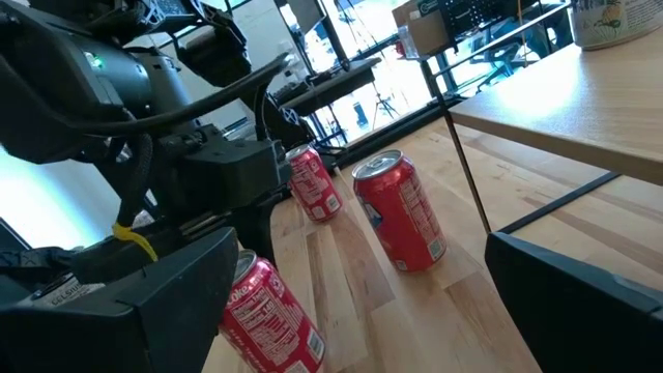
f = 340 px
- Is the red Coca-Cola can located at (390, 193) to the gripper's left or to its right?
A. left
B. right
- B. right
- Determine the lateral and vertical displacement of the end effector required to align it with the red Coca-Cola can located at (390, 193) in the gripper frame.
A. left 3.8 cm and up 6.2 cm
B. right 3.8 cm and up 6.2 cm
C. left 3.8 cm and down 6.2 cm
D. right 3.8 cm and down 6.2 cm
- D. right 3.8 cm and down 6.2 cm
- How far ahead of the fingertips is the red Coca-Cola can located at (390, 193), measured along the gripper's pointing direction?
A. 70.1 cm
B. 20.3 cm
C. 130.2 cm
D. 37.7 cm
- B. 20.3 cm
